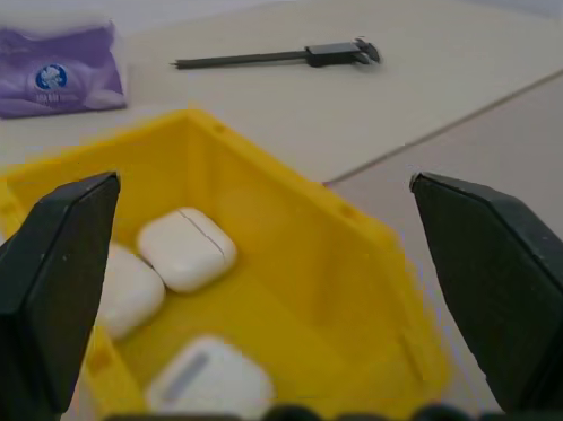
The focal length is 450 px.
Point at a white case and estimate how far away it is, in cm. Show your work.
Position in the image: (188, 247)
Endpoints: (157, 272), (215, 223)
Apparent span = √((215 - 157)² + (272 - 223)²) = 76 px
True span ≈ 4.1 cm
Distance = focal length · true span / apparent span = 450 · 4.1 / 76 = 24.3 cm
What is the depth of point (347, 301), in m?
0.184
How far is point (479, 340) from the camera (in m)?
0.077
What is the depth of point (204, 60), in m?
0.480
